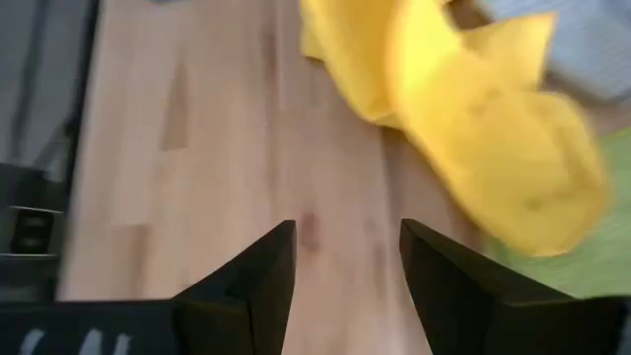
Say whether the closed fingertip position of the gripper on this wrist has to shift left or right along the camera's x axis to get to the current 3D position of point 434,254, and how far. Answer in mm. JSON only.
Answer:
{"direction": "right", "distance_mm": 18}

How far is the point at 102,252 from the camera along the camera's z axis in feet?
0.989

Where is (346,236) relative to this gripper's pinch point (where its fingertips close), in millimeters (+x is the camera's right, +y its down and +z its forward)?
(10, 26, 138)

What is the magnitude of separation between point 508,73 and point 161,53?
1.090 feet

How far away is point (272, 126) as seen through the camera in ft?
0.940

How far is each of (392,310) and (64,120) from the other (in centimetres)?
39.5

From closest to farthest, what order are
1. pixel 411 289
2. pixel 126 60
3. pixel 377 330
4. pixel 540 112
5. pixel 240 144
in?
pixel 411 289, pixel 540 112, pixel 377 330, pixel 240 144, pixel 126 60

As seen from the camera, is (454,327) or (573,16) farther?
(573,16)

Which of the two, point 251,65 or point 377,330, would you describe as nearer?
point 377,330

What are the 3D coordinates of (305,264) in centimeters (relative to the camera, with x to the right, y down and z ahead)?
(-1.2, 6.7, 25.0)

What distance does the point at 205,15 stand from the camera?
34.0cm

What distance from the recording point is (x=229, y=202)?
0.280 meters

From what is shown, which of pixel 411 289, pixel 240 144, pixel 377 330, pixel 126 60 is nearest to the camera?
pixel 411 289

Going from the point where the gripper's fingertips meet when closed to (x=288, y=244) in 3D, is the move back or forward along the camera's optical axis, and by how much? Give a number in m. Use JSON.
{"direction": "back", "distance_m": 0.023}

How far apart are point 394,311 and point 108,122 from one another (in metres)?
0.339

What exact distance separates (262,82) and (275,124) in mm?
47

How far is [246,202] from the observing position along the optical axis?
0.275m

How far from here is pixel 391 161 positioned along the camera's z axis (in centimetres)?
25.2

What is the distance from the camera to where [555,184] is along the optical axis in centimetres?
19.0

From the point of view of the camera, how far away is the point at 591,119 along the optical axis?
8.81 inches

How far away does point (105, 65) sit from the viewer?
1.185ft

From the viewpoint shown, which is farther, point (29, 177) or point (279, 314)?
point (29, 177)

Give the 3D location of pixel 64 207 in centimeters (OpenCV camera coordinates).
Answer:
(-26.0, 2.9, 32.0)

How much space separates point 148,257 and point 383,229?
0.693 ft

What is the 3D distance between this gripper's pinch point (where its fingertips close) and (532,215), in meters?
0.145

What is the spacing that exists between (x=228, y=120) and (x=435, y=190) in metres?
0.194

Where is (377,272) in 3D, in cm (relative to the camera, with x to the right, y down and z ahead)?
(4.2, 6.9, 23.6)
